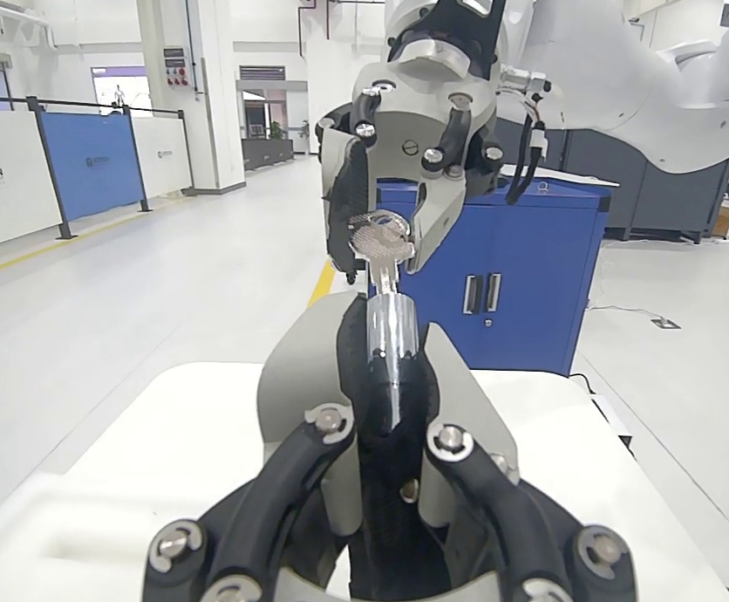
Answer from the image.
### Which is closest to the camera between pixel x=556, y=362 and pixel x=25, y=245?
pixel x=556, y=362

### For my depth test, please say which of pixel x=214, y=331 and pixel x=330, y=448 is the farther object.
pixel x=214, y=331

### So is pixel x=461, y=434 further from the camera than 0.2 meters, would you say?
No.

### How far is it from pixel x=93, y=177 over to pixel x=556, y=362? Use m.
4.56

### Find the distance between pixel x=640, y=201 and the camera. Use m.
3.86

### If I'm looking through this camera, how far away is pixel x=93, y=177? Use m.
4.17

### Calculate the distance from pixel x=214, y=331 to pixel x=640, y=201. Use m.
3.96

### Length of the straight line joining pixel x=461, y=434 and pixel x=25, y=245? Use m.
4.46

